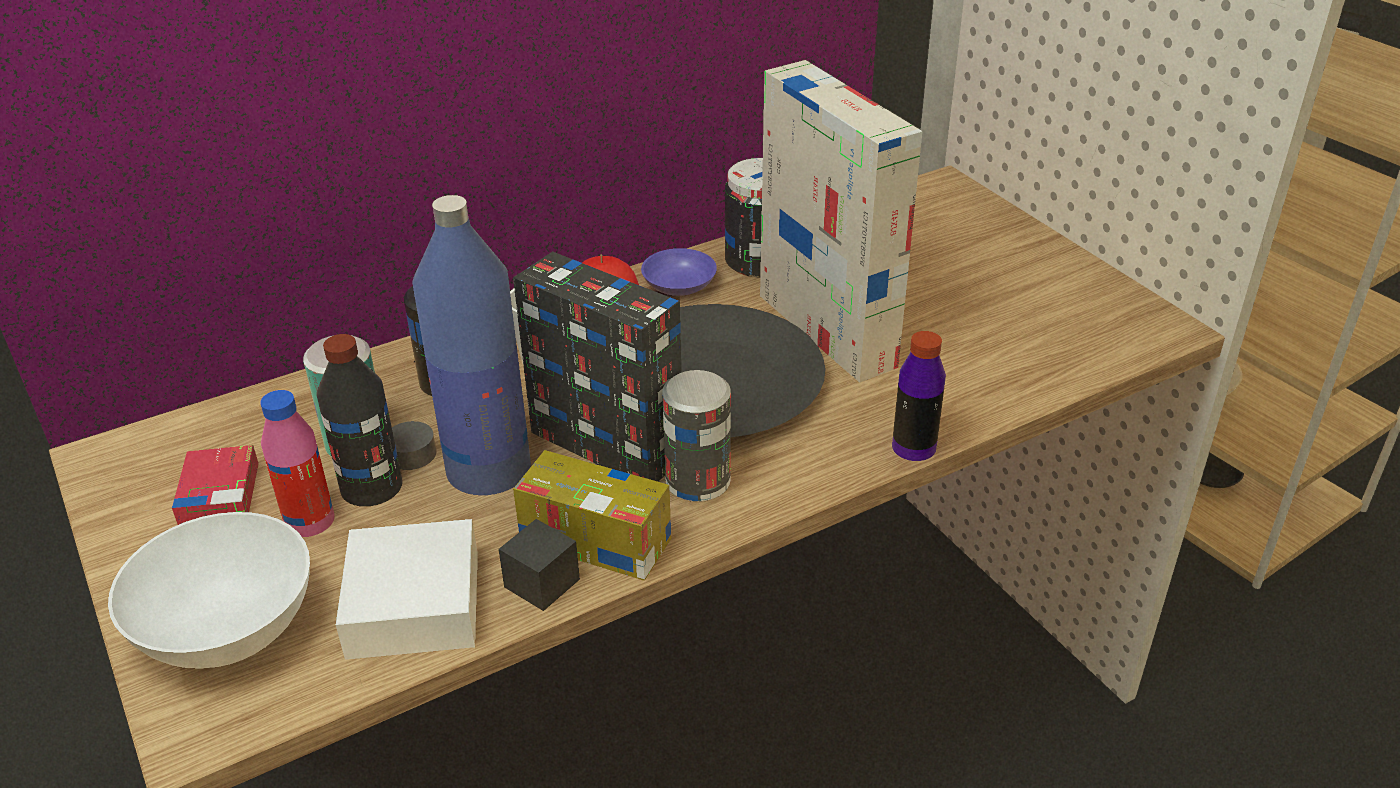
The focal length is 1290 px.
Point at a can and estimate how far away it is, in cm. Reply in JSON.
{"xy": [697, 435], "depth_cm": 123.6}
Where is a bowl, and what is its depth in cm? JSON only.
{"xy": [211, 589], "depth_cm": 119.5}
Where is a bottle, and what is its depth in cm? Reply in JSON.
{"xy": [919, 399], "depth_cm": 129.1}
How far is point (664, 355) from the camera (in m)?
1.239
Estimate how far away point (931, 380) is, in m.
1.280
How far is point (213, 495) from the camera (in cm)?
127.1
